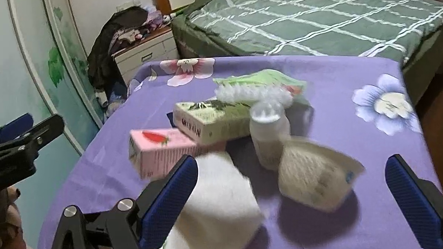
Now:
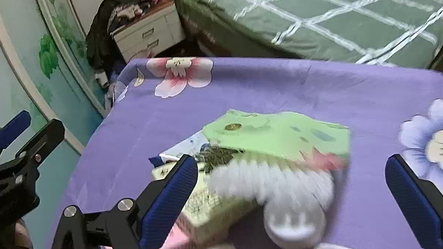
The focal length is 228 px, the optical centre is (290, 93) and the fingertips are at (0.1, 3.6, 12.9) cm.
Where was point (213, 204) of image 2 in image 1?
[216, 116]
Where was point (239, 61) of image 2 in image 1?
[234, 58]
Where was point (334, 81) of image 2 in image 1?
[303, 66]
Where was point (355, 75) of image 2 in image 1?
[318, 62]
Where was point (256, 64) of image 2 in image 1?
[246, 59]
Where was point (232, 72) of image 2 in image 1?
[229, 65]
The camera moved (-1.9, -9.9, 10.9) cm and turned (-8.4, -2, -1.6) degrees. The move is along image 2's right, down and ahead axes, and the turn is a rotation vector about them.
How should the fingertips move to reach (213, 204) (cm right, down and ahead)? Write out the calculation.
Match in image 1: (216, 116)
Lens distortion: too large to triangulate
Estimated depth ≈ 16.4 cm
Right of the camera ≈ -6.3 cm
Down from the camera ≈ 9.1 cm
Offset = (right, down, depth) - fingertips = (-6.3, 9.1, 16.4) - (0.1, 3.6, 12.9) = (-6.4, 5.5, 3.5) cm
Between the fingers? no
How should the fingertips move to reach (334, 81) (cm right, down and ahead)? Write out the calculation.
Match in image 1: (303, 66)
Lens distortion: small
Corrected for the turn = (303, 66) rotated by (8.4, 2, 1.6) degrees = (313, 32)
Parallax in y = 32 - 81 = -49 px
Pixels from centre = 32 - 93 = -61 px
Depth = (focal length * move down - pixels from centre * move ahead) / parallax = (228 * (-9.9) - (-61) * 10.9) / (-49) = (-2257.2 - (-664.9)) / (-49) = -1592.3 / (-49) = 32.5 cm
Right of the camera ≈ 6.5 cm
Down from the camera ≈ -1.9 cm
Offset = (right, down, depth) - fingertips = (6.5, -1.9, 32.5) - (0.1, 3.6, 12.9) = (6.4, -5.5, 19.6) cm
Between the fingers? no
